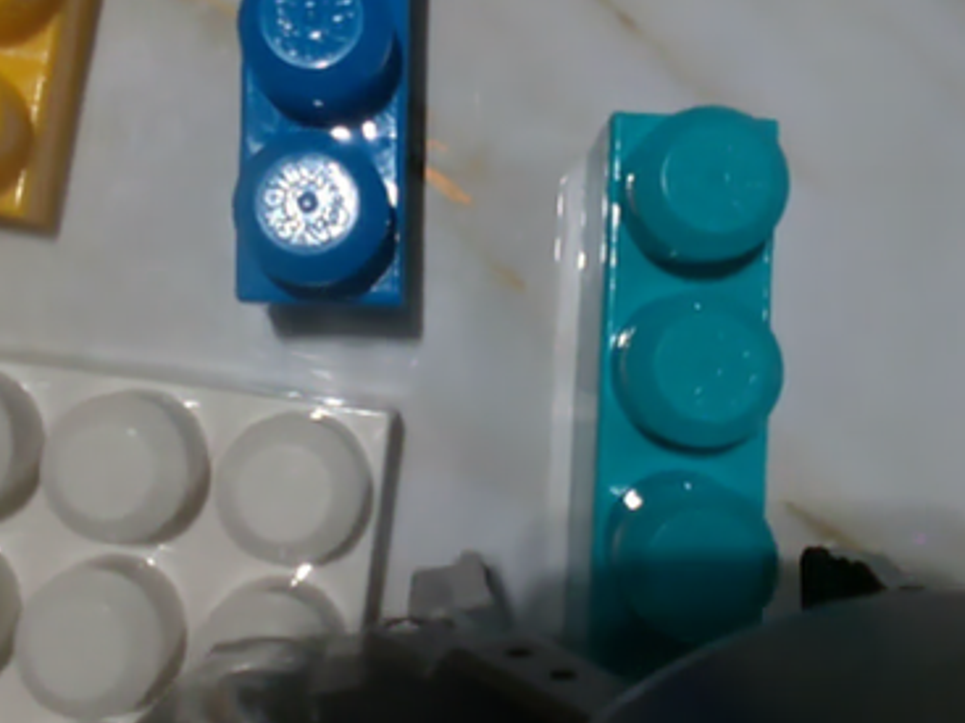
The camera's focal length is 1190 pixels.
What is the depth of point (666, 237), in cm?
20.5
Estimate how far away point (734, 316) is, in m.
0.200
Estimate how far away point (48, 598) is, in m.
0.216
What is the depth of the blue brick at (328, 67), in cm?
21.9
